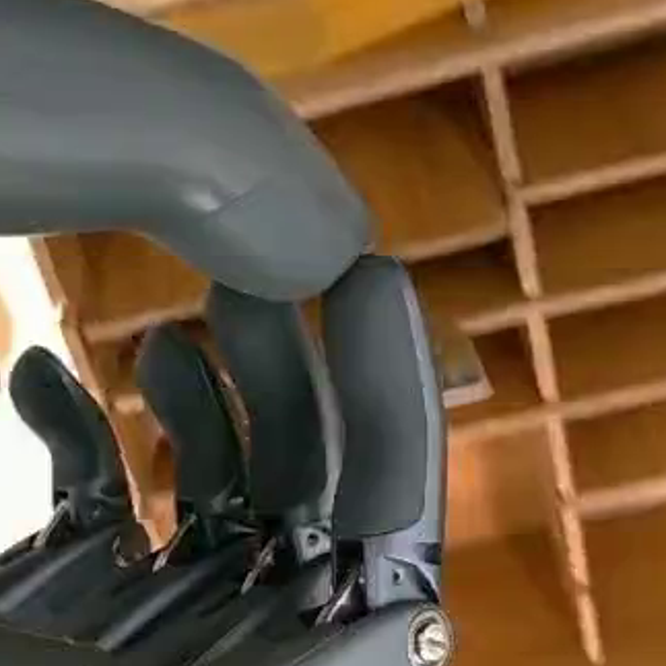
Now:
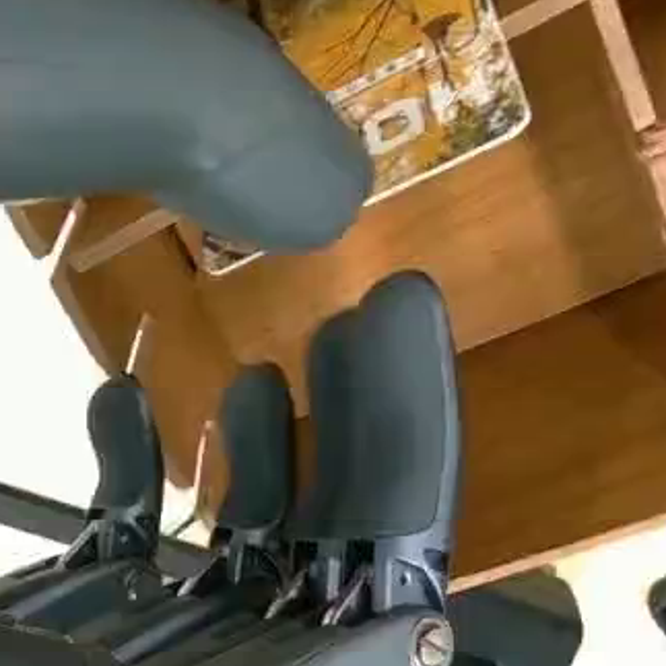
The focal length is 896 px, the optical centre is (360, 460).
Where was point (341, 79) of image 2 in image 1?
hidden
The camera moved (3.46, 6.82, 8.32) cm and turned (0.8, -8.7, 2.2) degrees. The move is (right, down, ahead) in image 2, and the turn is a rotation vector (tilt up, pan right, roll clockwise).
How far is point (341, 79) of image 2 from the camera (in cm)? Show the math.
Same point in image 1: hidden, so can't triangulate
Depth by eye ≈ 13.6 cm
